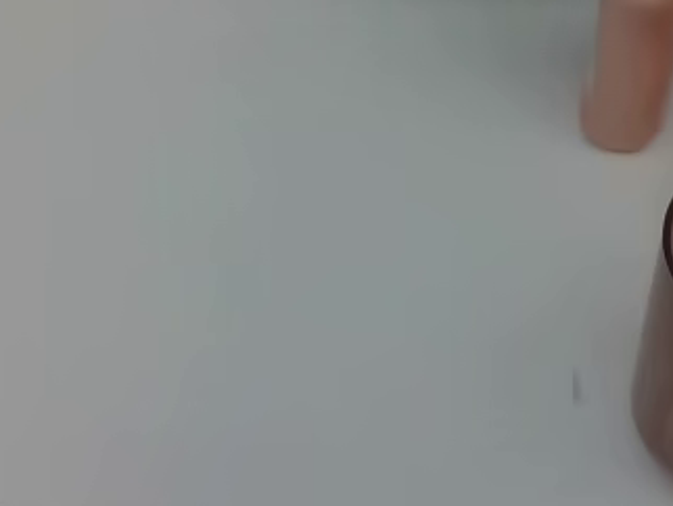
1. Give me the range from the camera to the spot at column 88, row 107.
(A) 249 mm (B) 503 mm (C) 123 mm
B
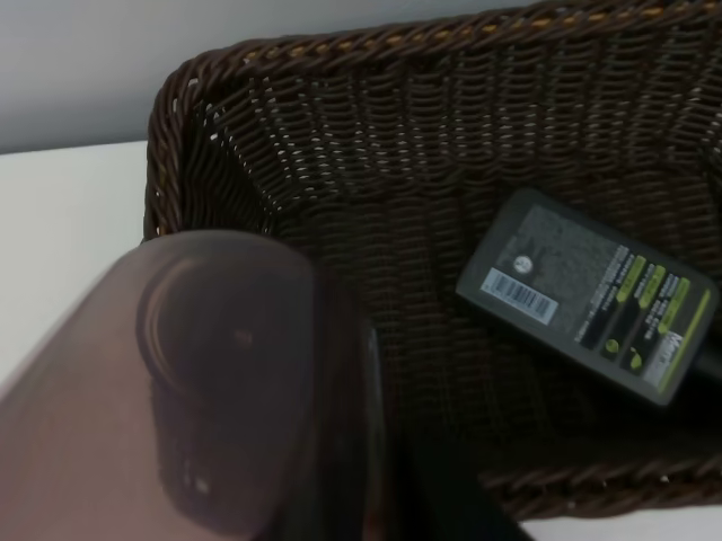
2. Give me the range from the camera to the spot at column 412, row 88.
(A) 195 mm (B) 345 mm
B
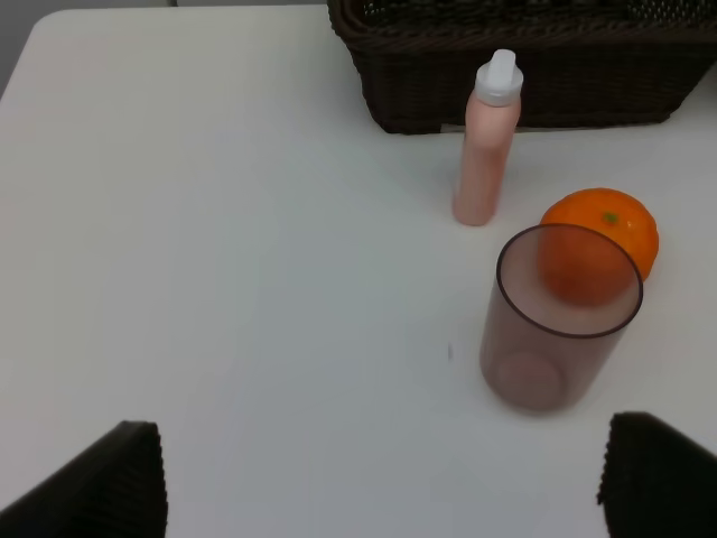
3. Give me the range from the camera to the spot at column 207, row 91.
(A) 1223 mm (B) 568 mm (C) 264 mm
B
